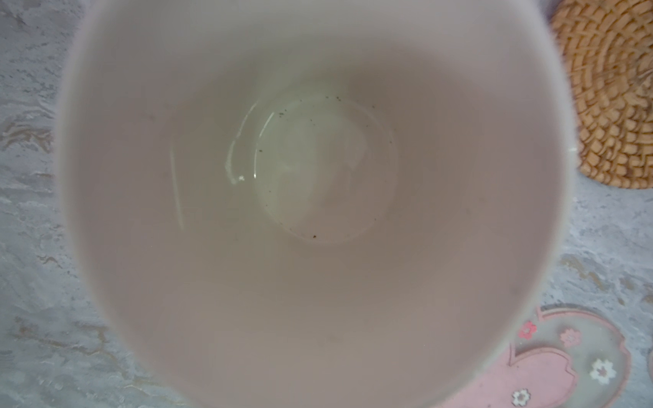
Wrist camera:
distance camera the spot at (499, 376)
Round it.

15 cm.

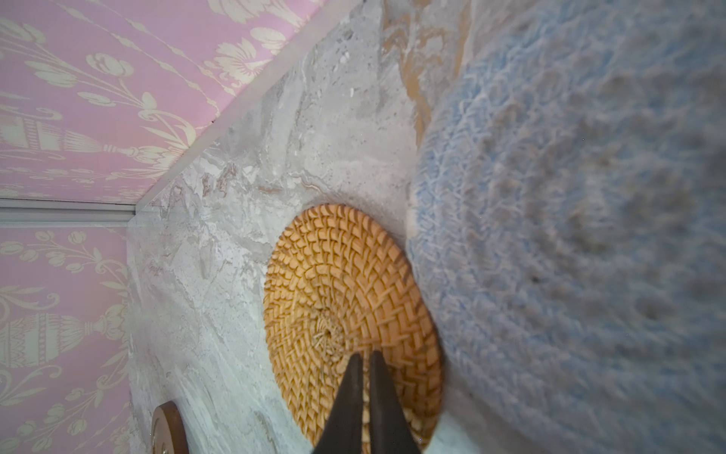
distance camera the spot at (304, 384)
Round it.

12 cm.

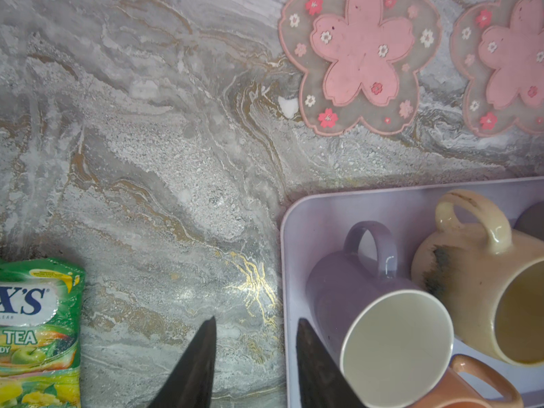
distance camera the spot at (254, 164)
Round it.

22 cm.

